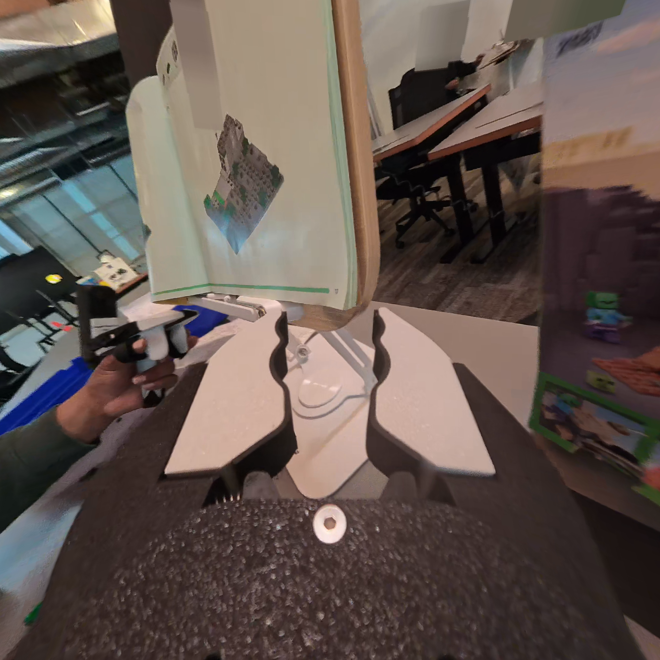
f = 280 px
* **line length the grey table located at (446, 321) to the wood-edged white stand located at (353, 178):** 0.9 ft
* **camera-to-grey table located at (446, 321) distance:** 1.1 ft
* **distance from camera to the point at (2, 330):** 13.4 ft
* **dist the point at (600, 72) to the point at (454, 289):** 5.2 ft
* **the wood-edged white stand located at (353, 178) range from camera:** 0.4 ft
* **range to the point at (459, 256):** 5.9 ft
